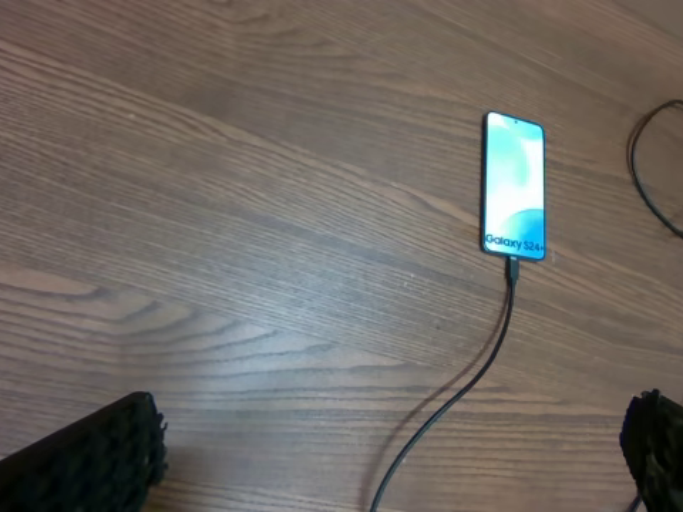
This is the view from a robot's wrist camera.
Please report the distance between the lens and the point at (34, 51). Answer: 37.8 centimetres or so.
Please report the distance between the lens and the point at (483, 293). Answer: 44.5 centimetres or so.
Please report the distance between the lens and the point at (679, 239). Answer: 53.7 centimetres or so.
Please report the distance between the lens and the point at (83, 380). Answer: 34.2 centimetres or so.
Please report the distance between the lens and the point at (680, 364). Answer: 50.0 centimetres or so.
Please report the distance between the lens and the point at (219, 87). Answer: 41.3 centimetres or so.
